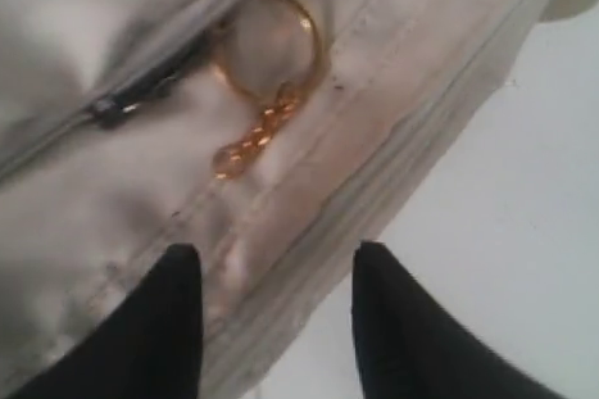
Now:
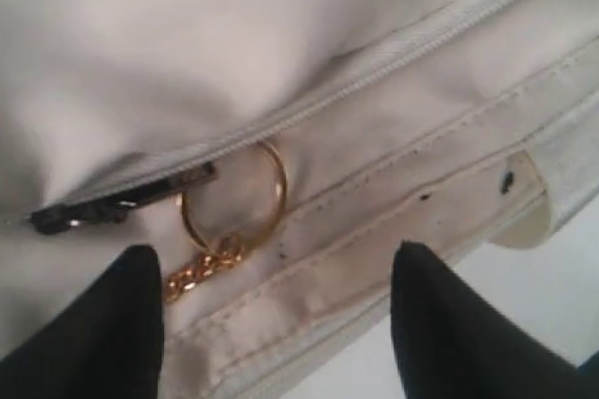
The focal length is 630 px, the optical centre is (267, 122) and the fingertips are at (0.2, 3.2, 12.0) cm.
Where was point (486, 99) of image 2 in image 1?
out of view
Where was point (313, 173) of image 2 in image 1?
[336, 4]
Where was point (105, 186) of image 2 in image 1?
[137, 66]
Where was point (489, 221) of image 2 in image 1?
out of view
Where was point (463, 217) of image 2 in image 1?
out of view
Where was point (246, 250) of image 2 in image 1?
[302, 94]
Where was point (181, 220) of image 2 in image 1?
[227, 82]
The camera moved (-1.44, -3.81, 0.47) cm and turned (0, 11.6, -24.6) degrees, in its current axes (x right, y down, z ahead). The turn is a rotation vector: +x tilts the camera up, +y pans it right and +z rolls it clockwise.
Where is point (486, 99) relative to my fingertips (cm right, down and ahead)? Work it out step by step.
Same point in image 1: out of view, so can't triangulate
Depth by eye ≈ 15.8 cm
Right of the camera = (x − centre x) × depth ÷ focal length = (486 − 267) × 15.8 ÷ 630 = 5.5 cm
Down from the camera = (y − centre y) × depth ÷ focal length = (99 − 122) × 15.8 ÷ 630 = -0.6 cm
Offset = (right, down, depth) − fingertips = (5.5, -0.6, 15.8) − (0.2, 3.2, 12.0) = (5.3, -3.8, 3.8) cm
Is that point where the fingertips would close? no
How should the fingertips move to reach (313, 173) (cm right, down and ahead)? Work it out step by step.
Same point in image 1: (336, 4)
Lens distortion: small
Without the rotation = (336, 4) rotated by (0, -11.6, 24.6) degrees = (254, 17)
Parallax in y = 17 − 173 = -156 px
Pixels from centre = 17 − 122 = -105 px
Depth = (focal length × move down − pixels from centre × move ahead) ÷ parallax = (630 × (-3.81) − (-105) × 0.47) ÷ (-156) = (-2400.3 − (-49.35)) ÷ (-156) = -2350.95 ÷ (-156) = 15.1 cm
Right of the camera = (x − centre x) × depth ÷ focal length = (313 − 267) × 15.1 ÷ 630 = 1.1 cm
Down from the camera = (y − centre y) × depth ÷ focal length = (173 − 122) × 15.1 ÷ 630 = 1.2 cm
Offset = (right, down, depth) − fingertips = (1.1, 1.2, 15.1) − (0.2, 3.2, 12.0) = (0.9, -2.0, 3.1) cm
Is that point where the fingertips would close? no
